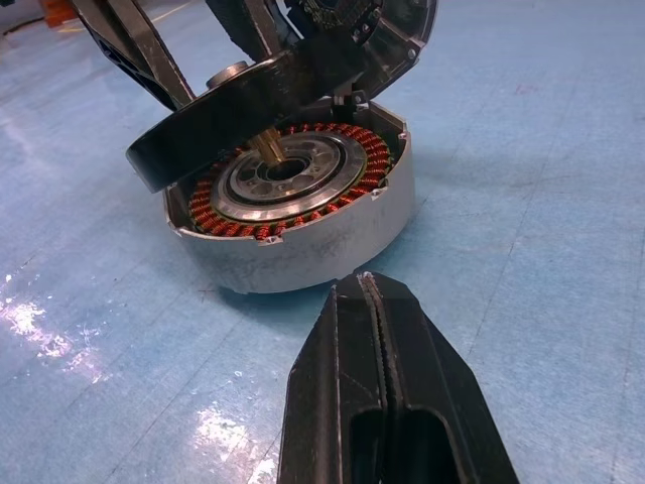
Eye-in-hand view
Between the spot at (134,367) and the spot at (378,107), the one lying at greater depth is the spot at (378,107).
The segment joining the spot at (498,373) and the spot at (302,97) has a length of 3.8 inches.
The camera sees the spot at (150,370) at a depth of 5.5 inches.
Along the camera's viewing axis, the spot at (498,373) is 4.4 inches out.
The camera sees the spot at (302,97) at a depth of 4.3 inches.
